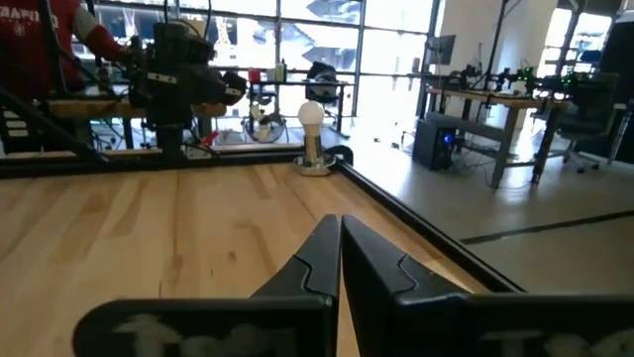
- please estimate depth for the ball-topped cup at (312, 139)
Report lengths in m.
- 0.71 meters
- Tell me the distance from the camera to the point at (425, 176). Report lengths in m.
- 3.29 meters
- What's the z-distance of the point at (329, 34) from the camera? Report lengths in m.
- 4.65 meters
- How far from the camera would you say the point at (385, 106) is? Report lengths in m.
- 5.14 meters
- Need the camera-distance difference: the point at (364, 56) minus the point at (488, 228). Report lengths in m.
- 2.55 meters
- Estimate how far the point at (448, 111) lies from the ball-topped cup at (312, 139) in the physical scene. Report lengths in m.
- 3.60 meters
- Give me the range from the camera to the point at (491, 43). Report lengths in m.
- 3.77 meters
